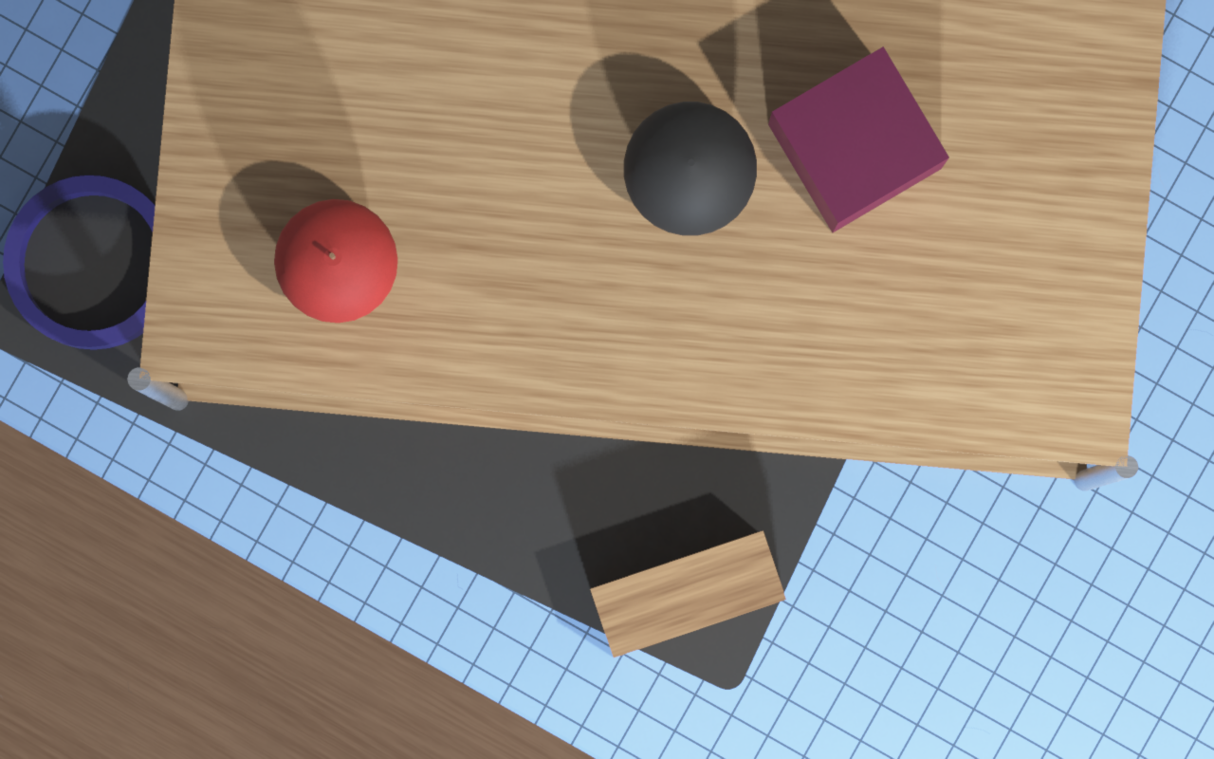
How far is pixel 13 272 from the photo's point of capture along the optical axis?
2.767 m

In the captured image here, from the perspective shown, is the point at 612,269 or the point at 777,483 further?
the point at 777,483

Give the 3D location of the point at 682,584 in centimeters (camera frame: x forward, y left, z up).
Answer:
(272.5, -4.0, -11.0)

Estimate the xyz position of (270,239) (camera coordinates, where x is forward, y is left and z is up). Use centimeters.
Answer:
(256.2, 16.9, 7.0)

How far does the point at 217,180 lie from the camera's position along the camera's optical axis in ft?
8.412

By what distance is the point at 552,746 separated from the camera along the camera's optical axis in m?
3.497

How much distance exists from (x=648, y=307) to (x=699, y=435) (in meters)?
0.231

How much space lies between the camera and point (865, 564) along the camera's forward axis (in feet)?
9.134

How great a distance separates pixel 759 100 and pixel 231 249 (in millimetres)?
276

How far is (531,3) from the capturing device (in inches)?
101.11

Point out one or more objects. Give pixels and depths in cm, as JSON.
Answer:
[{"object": "ball", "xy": [689, 168], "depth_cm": 249.7}]

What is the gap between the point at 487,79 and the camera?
8.420ft

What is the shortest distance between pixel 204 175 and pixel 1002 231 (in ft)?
1.322

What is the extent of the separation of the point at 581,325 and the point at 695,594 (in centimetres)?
22.6

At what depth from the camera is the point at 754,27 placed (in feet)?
8.424

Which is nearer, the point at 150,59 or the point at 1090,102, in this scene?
the point at 1090,102

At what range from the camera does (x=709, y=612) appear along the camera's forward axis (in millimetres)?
2724
